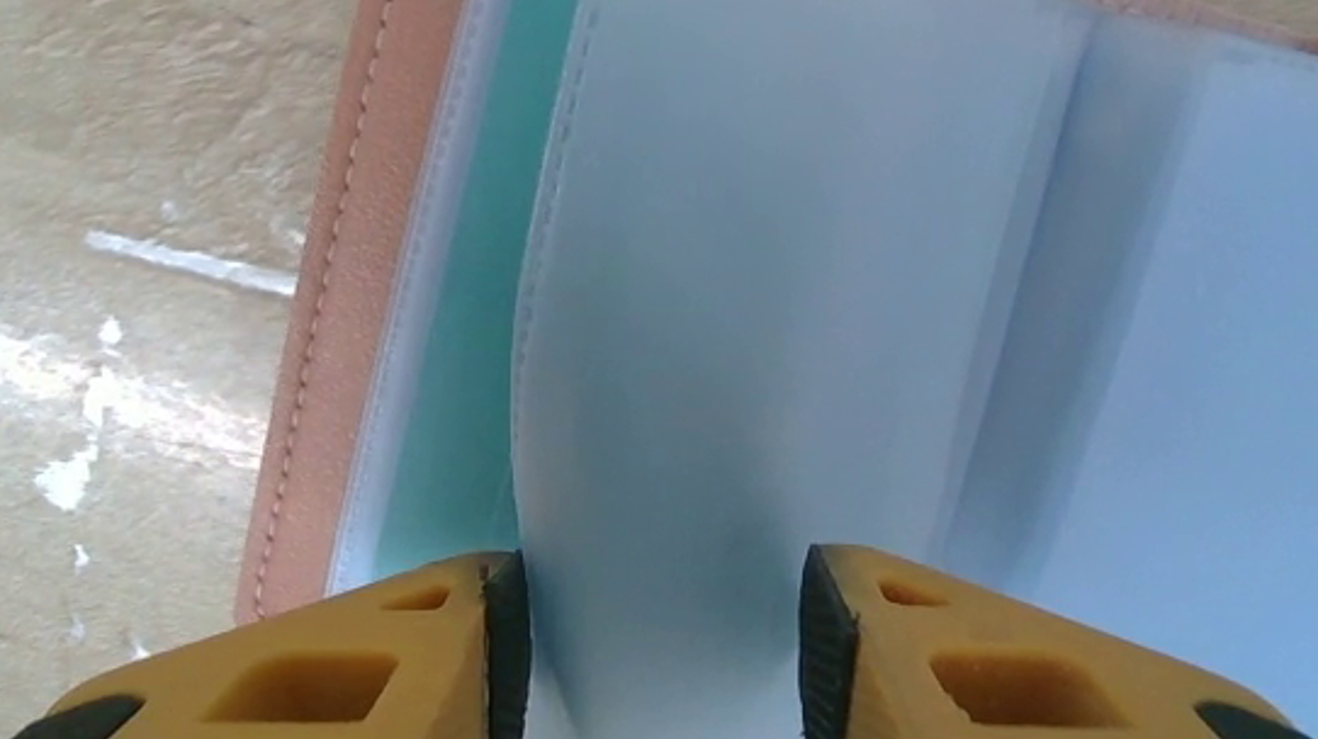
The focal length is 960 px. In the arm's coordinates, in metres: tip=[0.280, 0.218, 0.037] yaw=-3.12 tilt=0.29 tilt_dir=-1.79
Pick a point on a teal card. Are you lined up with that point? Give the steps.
Teal card: at (460, 326)
Spot straight below the gripper: (664, 568)
Gap right in the image ≈ -0.023 m
Gap up in the image ≈ 0.021 m
Image right, in the arm's axes = (cos(yaw), sin(yaw)) = (cos(-3.12), sin(-3.12)) = (-1.000, -0.022)
Image up, in the arm's axes = (-sin(yaw), cos(yaw)) = (0.022, -1.000)
Move = gap right × image right + gap up × image up = -0.023 × (-1.000, -0.022) + 0.021 × (0.022, -1.000) = (0.023, -0.020) m
Goal = tip + move = (0.280, 0.218) + (0.023, -0.020) = (0.303, 0.198) m
Length of the move = √(0.023² + (-0.020)²) = 0.030 m
Lined up (within 0.02 m)? 0.030 ≥ 0.02, so no
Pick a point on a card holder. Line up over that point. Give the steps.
Card holder: at (351, 229)
Spot straight below the gripper: (664, 568)
Gap right in the image ≈ -0.034 m
Gap up in the image ≈ 0.033 m
Image right, in the arm's axes = (cos(yaw), sin(yaw)) = (cos(-3.12), sin(-3.12)) = (-1.000, -0.022)
Image up, in the arm's axes = (-sin(yaw), cos(yaw)) = (0.022, -1.000)
Move = gap right × image right + gap up × image up = -0.034 × (-1.000, -0.022) + 0.033 × (0.022, -1.000) = (0.035, -0.032) m
Goal = tip + move = (0.280, 0.218) + (0.035, -0.032) = (0.315, 0.186) m
Length of the move = √(0.035² + (-0.032)²) = 0.047 m
Lined up to begin with (within 0.02 m)? 0.047 ≥ 0.02, so no
